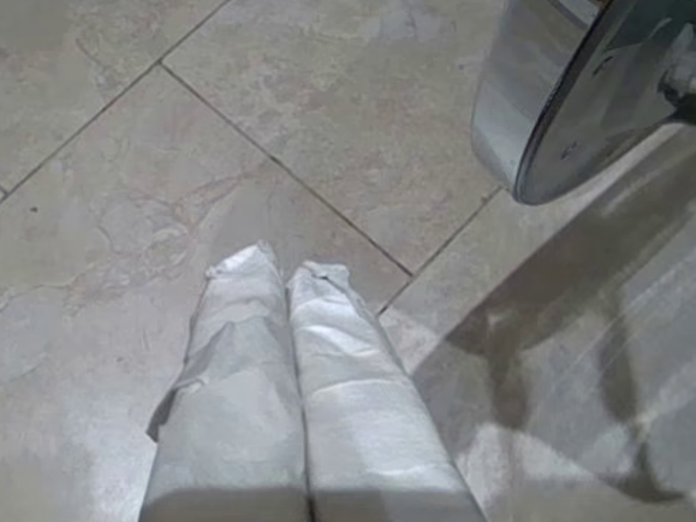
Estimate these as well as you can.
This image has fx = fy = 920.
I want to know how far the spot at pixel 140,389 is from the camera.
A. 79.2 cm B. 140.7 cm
A.
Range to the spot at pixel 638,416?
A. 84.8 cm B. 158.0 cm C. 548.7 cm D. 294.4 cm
A.
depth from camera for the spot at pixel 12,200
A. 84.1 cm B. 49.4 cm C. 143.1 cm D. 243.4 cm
A.
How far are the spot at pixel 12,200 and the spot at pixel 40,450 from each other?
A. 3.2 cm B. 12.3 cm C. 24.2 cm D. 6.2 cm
C.
